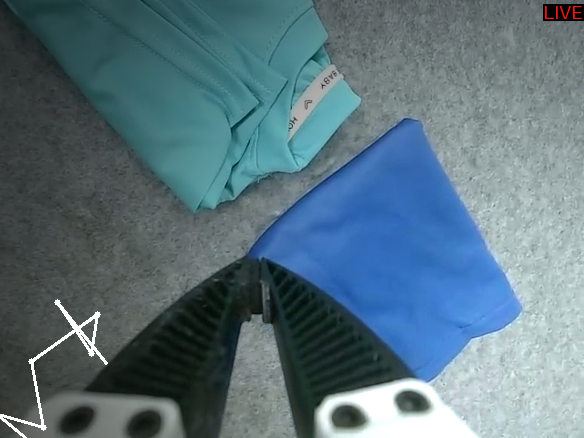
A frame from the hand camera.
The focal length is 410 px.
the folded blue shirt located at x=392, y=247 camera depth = 287 millimeters
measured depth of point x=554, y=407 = 416 millimeters
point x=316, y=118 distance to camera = 227 millimeters
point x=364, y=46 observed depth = 258 millimeters
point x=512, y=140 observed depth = 311 millimeters
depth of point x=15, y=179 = 221 millimeters
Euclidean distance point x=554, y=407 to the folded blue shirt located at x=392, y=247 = 291 millimeters
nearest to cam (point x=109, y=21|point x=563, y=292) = point x=109, y=21
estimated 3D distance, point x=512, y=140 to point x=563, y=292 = 161 millimeters
